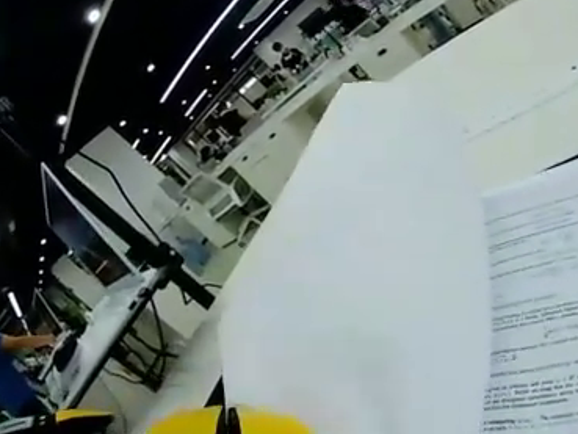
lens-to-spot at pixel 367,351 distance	23.8 centimeters
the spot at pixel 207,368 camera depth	40.3 centimeters
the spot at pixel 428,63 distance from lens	75.2 centimeters
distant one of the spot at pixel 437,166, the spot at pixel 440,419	the spot at pixel 437,166
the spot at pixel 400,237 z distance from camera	32.6 centimeters
